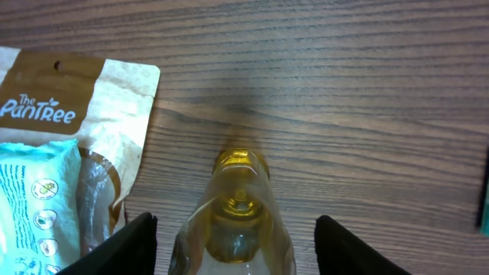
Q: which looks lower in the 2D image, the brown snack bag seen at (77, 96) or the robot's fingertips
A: the robot's fingertips
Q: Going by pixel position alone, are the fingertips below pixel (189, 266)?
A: no
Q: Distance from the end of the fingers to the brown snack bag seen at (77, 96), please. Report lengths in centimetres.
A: 16.4
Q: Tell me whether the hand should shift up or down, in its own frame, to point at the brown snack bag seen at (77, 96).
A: up
